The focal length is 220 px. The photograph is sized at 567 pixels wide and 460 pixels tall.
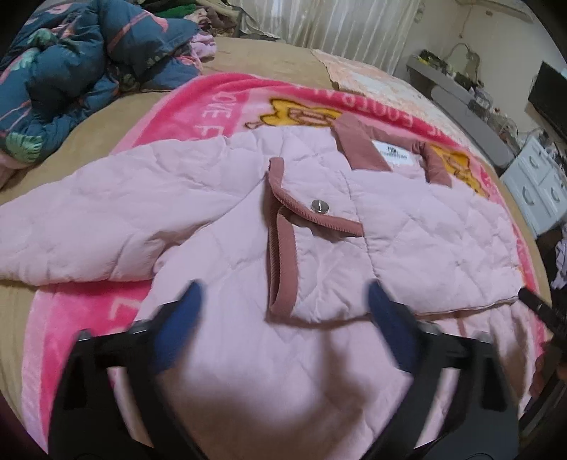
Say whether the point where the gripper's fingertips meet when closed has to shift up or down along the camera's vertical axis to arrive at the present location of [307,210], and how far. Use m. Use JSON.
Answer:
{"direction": "up", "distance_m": 0.046}

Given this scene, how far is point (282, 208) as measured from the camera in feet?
0.547

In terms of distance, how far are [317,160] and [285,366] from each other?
0.707 ft

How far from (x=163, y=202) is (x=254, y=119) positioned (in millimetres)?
246

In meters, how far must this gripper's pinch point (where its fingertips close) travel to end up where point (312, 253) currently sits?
0.034

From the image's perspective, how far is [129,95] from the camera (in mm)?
384

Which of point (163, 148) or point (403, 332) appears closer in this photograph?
point (403, 332)

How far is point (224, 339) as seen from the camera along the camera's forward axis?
0.118m

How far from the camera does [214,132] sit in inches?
11.85

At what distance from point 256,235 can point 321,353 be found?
0.100 meters

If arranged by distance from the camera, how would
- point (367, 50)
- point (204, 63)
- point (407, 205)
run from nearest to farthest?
1. point (407, 205)
2. point (204, 63)
3. point (367, 50)

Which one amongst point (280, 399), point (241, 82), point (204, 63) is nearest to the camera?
point (280, 399)

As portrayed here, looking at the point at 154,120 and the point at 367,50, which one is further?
the point at 367,50

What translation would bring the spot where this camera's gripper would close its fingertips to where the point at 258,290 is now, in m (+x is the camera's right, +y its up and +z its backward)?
(-0.016, -0.010, -0.013)

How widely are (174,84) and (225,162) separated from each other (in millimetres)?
390

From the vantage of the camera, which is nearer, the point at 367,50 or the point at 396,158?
the point at 396,158

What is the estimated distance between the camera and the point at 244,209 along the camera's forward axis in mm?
180

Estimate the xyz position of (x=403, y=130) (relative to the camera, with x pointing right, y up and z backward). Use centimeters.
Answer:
(29.2, 23.0, -43.7)

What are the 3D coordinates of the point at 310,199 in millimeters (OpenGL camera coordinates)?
(22, 20, -173)

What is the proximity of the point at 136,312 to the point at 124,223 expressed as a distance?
0.075 m

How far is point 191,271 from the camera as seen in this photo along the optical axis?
0.457ft

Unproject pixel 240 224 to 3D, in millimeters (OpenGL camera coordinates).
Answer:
(-34, 1, -171)

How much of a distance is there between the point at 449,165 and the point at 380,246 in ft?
1.463

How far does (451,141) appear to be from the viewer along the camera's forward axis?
1.462 feet

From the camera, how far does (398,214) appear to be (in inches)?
7.14

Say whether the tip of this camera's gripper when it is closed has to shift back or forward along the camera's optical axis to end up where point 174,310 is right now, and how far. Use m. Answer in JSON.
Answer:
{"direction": "back", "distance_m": 0.050}

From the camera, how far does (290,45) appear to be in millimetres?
1023
